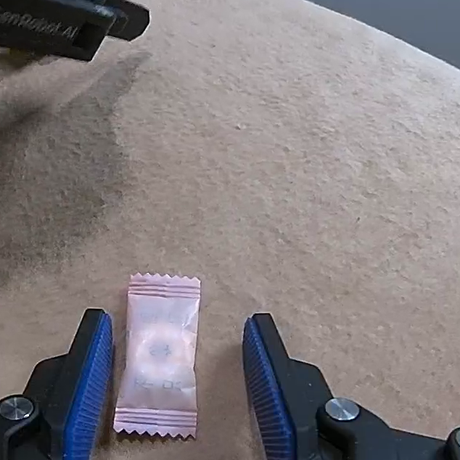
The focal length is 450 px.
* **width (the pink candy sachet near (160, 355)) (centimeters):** 2.0
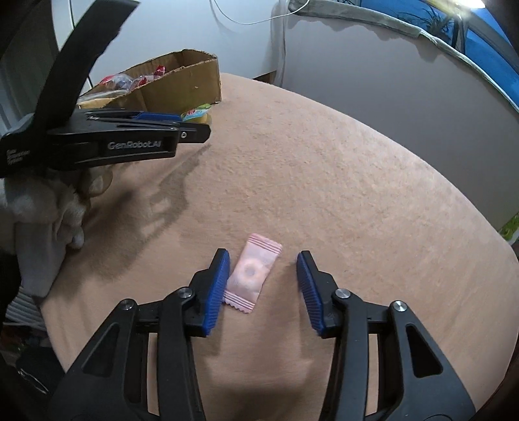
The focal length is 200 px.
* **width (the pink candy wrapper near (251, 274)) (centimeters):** 2.1
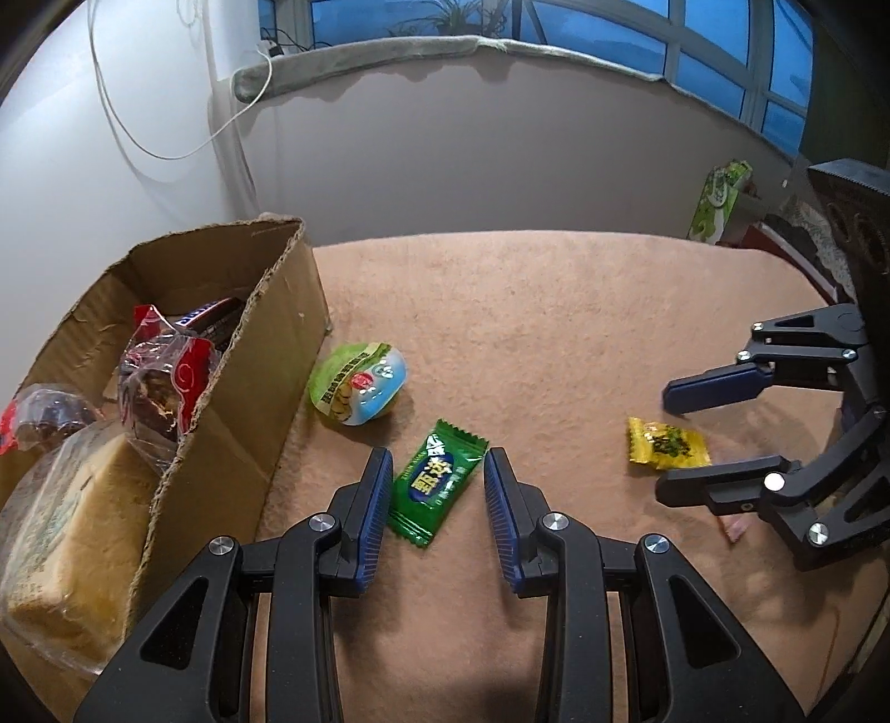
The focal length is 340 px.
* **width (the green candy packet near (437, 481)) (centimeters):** 2.3
